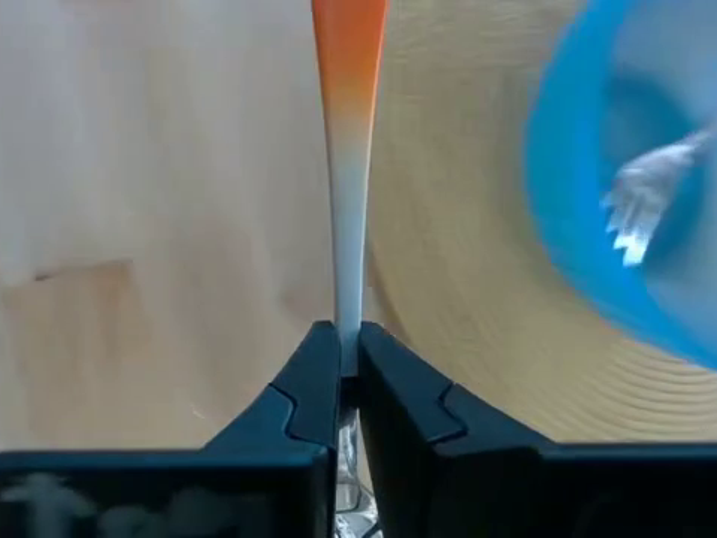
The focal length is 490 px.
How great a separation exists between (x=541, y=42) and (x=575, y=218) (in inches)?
4.12

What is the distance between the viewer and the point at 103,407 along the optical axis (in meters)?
0.168

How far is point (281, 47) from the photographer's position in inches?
7.37

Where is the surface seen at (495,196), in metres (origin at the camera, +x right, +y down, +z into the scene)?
(0.060, -0.032, 0.220)

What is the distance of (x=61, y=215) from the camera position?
16.1 centimetres

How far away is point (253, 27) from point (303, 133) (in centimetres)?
4.5

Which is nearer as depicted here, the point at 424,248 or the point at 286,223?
the point at 286,223

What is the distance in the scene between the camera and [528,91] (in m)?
0.226

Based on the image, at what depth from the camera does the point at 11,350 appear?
15.6cm

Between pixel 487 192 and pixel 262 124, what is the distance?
10.2cm

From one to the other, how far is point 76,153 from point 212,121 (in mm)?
50

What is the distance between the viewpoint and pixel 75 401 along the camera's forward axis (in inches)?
6.46

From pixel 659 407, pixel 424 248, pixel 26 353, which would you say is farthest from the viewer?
pixel 659 407

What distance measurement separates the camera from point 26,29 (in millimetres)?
156

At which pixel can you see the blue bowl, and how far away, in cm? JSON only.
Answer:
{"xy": [671, 195], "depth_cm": 25.3}

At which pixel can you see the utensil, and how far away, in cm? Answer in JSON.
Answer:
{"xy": [347, 178], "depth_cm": 10.5}

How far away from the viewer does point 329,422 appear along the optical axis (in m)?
0.064

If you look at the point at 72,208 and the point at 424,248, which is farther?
the point at 424,248

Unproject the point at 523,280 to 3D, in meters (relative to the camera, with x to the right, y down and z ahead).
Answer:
(0.073, 0.005, 0.226)
